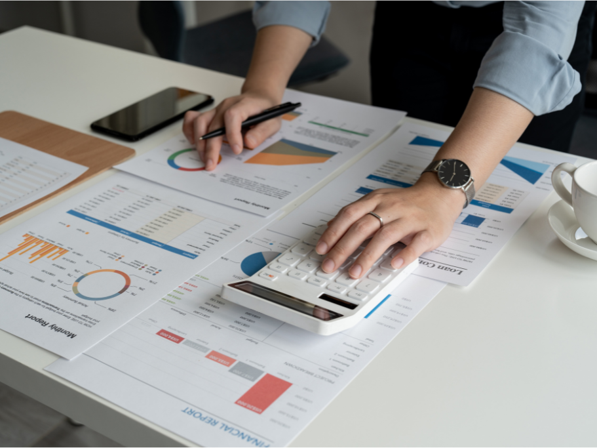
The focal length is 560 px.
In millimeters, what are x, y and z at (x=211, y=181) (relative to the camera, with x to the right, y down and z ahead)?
(-128, -63, 832)

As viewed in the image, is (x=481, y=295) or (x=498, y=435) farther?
(x=481, y=295)

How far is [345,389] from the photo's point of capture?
503 millimetres

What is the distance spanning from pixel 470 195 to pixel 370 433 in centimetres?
38

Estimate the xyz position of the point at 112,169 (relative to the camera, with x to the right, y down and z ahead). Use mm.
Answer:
(-286, -84, 859)

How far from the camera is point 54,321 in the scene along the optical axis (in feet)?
1.87

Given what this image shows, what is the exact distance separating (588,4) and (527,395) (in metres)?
0.88

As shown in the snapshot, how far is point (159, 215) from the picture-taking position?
2.46ft

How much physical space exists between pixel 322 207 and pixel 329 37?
2.31m

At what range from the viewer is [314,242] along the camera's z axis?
677 mm

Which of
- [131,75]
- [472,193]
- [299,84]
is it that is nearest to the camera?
[472,193]

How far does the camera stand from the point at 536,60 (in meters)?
0.77

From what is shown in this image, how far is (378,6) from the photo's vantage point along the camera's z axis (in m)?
1.23

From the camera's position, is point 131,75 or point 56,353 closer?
point 56,353

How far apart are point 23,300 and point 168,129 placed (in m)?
0.46

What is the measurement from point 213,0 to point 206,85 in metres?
2.17

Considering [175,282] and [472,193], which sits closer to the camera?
[175,282]

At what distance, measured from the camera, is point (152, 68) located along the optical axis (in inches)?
46.5

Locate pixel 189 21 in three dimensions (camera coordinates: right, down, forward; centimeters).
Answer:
(-54, -99, 274)

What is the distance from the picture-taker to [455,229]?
732 millimetres

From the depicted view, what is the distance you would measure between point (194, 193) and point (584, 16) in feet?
2.75

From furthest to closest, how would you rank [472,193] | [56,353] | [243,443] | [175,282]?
[472,193], [175,282], [56,353], [243,443]

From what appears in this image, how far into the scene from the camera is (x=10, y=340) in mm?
552
